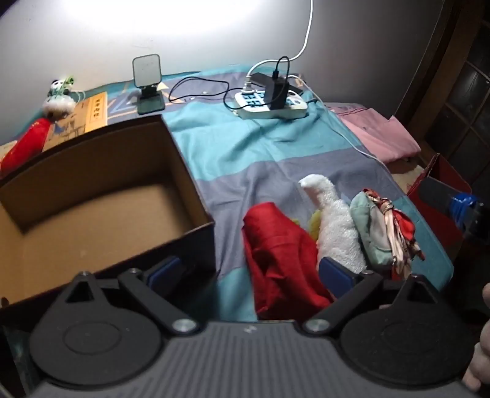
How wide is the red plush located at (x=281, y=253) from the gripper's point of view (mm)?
About 79 millimeters
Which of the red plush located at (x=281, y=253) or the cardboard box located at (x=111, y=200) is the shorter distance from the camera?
The red plush
